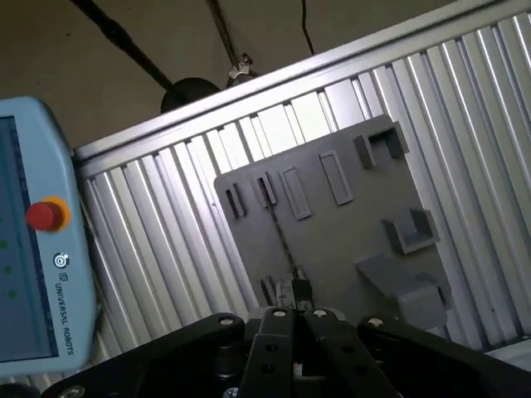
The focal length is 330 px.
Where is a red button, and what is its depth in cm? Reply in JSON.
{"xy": [43, 216], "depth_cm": 31.8}
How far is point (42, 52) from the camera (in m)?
1.140
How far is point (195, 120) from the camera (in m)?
0.369
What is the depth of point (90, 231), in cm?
37.7
